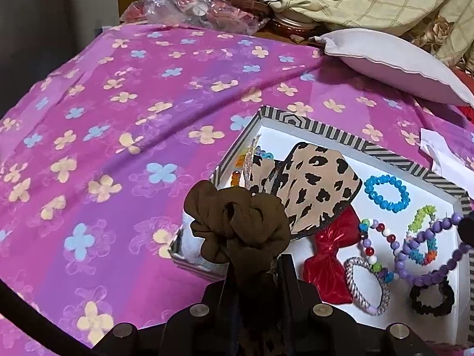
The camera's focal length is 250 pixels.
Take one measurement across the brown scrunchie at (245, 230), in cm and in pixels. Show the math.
Real size: about 4.1 cm
Edge pixels: (190, 226), (282, 251)
Size in the image = sqrt((282 - 190)^2 + (251 - 226)^2) = 95 px
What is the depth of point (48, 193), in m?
0.22
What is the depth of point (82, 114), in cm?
32.4
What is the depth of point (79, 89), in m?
0.37
